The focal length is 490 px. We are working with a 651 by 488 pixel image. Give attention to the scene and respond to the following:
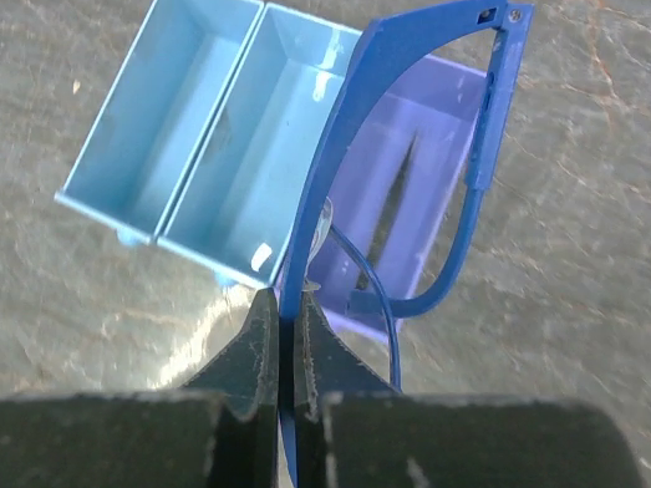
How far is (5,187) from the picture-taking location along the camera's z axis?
0.38 metres

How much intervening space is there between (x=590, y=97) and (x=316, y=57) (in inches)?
7.75

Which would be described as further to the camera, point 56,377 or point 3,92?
point 3,92

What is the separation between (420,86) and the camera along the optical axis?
0.33 meters

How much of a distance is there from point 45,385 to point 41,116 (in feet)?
0.71

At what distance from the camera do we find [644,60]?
0.35 meters

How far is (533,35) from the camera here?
0.36m

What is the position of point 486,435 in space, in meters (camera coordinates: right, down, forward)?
(0.011, 0.013, 0.034)

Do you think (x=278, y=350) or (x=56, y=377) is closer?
(x=278, y=350)

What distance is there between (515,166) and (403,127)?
8.3cm

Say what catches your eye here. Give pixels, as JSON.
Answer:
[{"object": "blue-framed clear safety glasses", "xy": [332, 140]}]

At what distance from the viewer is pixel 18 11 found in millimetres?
397

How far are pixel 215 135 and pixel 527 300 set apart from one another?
236mm

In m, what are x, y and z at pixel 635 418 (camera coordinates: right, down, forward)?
(0.201, 0.113, 0.328)

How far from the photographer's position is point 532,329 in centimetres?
33.9

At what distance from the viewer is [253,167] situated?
36.2 centimetres

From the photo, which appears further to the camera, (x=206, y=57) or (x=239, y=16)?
(x=206, y=57)

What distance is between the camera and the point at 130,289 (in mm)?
363
